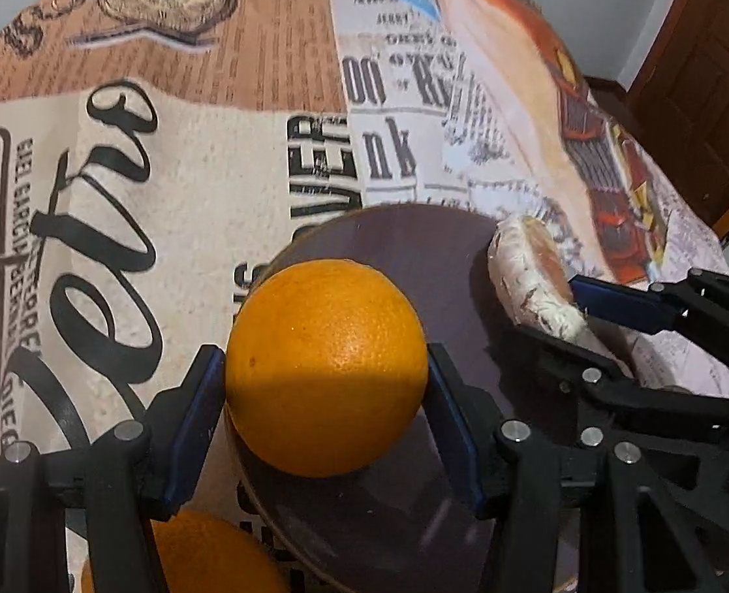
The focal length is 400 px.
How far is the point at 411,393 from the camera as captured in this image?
0.102m

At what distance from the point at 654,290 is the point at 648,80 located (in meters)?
2.100

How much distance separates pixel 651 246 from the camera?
0.791ft

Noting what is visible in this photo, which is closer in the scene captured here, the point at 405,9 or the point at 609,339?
the point at 609,339

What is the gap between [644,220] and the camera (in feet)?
0.834

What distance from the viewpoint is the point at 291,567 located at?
0.120 metres

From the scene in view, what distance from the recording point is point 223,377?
105 millimetres

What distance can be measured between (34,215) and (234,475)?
0.561 ft

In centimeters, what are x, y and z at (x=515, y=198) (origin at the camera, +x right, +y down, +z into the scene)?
(9.9, -6.1, 24.2)

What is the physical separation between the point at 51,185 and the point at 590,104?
0.439 metres

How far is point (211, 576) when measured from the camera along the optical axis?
0.084 meters

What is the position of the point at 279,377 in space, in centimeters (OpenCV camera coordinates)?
(-2.0, 2.0, 9.5)

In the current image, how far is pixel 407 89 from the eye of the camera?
27.5cm

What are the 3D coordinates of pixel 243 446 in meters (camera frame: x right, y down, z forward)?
(-0.039, 0.050, 0.122)

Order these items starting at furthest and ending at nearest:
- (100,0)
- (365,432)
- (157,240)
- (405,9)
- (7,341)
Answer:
(405,9), (100,0), (157,240), (7,341), (365,432)

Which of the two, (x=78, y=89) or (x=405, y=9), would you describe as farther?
(x=405, y=9)

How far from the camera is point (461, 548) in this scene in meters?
0.121

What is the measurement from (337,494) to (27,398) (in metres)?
0.127

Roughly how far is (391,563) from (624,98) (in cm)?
231.1

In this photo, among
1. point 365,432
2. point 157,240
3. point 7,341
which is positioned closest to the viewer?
point 365,432

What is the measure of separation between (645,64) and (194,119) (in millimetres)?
2185

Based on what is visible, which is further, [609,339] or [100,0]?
[100,0]

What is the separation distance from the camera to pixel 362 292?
104 mm
